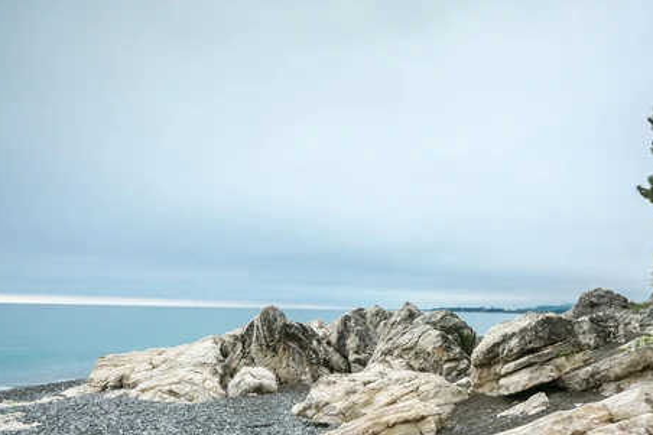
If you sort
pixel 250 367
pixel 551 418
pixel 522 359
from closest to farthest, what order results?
pixel 551 418
pixel 522 359
pixel 250 367

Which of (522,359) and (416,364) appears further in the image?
(416,364)

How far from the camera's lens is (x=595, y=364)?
15532mm

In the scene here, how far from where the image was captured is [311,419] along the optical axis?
67.7ft

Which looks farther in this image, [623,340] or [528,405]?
[623,340]

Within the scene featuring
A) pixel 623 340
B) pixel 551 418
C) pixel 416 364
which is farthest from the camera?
pixel 416 364

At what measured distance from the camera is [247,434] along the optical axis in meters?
18.5

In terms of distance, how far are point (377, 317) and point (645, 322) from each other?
19.3 meters

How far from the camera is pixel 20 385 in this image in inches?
1771

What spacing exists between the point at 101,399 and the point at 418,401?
1767 cm

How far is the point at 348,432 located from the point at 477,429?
3.66m

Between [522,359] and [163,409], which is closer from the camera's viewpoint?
[522,359]

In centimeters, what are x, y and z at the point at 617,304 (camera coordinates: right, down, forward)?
(1651, 492, 2981)

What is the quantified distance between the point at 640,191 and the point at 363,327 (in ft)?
80.0

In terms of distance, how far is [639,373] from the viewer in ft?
47.5

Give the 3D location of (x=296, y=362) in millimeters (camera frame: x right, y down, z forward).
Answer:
(-1794, 8917, 33364)

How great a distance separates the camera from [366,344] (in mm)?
36462

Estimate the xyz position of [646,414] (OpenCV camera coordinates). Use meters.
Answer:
(6.76, 4.15, 10.97)

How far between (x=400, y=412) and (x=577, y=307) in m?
19.4

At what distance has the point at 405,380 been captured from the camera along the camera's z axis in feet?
64.2

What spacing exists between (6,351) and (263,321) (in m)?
50.7

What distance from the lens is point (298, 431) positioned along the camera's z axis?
61.1 feet

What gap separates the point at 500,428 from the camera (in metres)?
14.0
